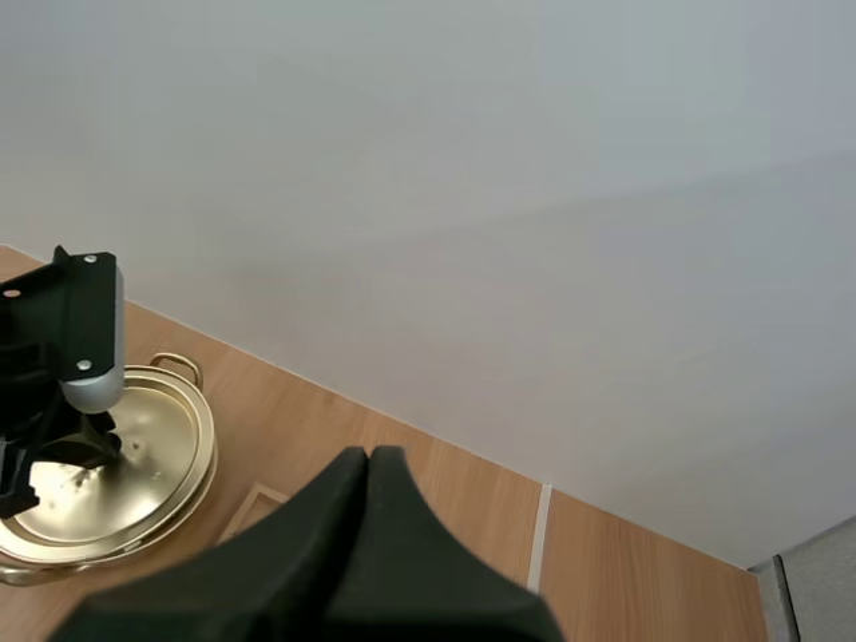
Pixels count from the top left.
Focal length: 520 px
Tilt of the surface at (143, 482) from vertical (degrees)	84 degrees
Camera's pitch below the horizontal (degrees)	44 degrees
